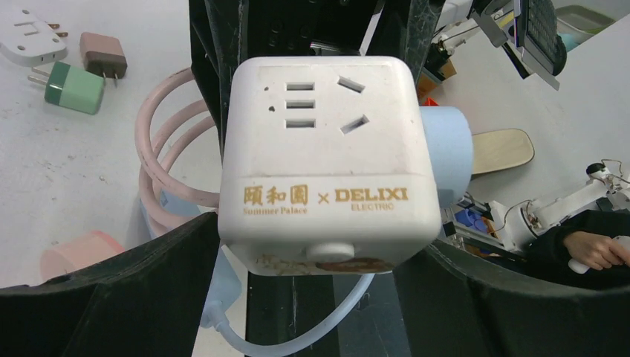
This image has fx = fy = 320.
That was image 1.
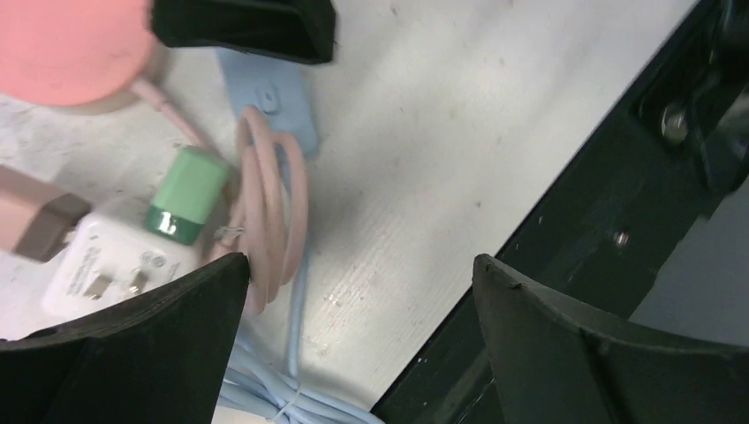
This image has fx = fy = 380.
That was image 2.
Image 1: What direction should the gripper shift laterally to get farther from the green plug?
Right.
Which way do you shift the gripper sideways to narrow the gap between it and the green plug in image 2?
Left.
